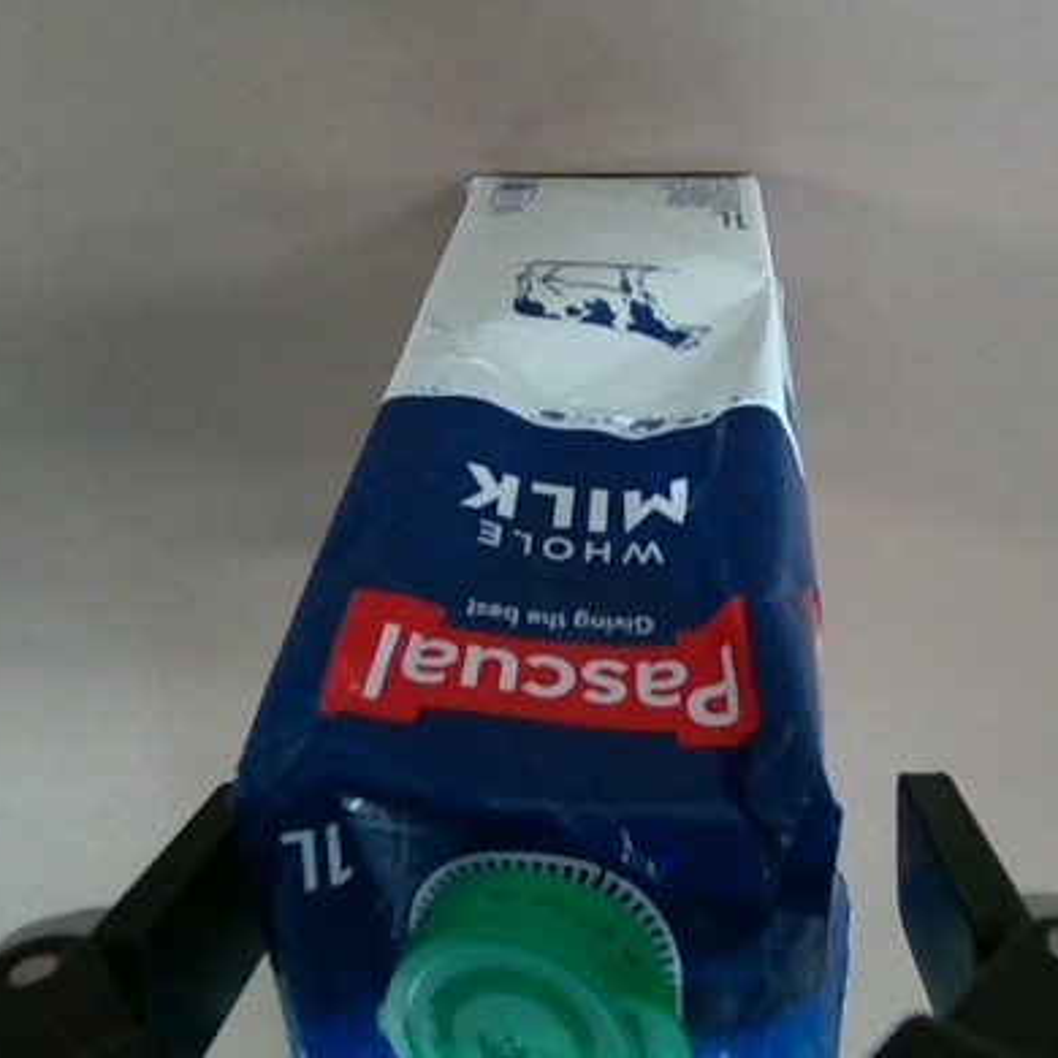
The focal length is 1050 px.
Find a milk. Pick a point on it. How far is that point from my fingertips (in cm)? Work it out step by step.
Where the fingertips would meet: at (588, 793), depth ≈ 16.4 cm
Milk: at (573, 568), depth ≈ 14.7 cm
Forward = object depth − fingertip depth = 14.7 − 16.4 = -1.7 cm
Right of the fingertips ≈ -0.1 cm
Down from the fingertips ≈ -3.8 cm
Total distance = √(forward² + right² + down²) = √((-1.7)² + (-0.1)² + (-3.8)²) = 4.2 cm
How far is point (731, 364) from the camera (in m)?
0.193
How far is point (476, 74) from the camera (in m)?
0.259
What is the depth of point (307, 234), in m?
0.278
